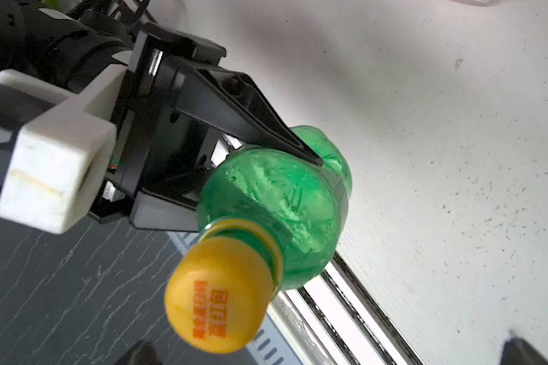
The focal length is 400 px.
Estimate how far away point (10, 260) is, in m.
0.501
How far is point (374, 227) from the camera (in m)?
0.411
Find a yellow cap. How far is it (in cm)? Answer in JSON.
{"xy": [221, 289], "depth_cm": 10.9}
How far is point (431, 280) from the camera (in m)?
0.395
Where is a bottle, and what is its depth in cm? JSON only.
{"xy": [272, 208], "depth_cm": 15.9}
